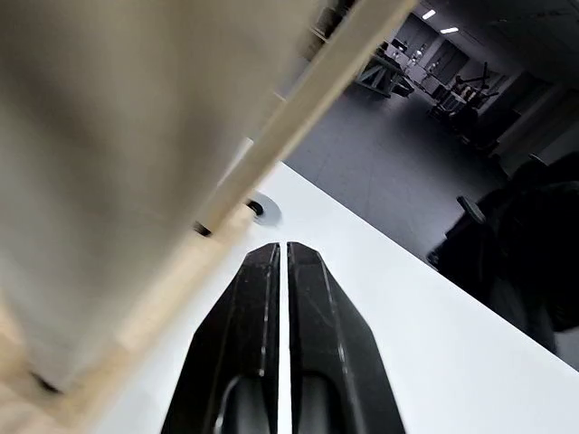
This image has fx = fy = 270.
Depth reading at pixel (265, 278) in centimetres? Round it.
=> 7 centimetres.
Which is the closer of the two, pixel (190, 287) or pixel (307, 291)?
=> Pixel (307, 291).
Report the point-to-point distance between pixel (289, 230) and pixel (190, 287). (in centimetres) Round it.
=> 15 centimetres.
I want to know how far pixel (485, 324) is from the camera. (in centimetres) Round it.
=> 44 centimetres.
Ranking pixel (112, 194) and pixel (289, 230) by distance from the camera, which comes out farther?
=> Pixel (289, 230).
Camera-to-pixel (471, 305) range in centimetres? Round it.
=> 45 centimetres.
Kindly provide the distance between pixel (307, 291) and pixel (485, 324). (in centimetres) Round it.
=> 50 centimetres.
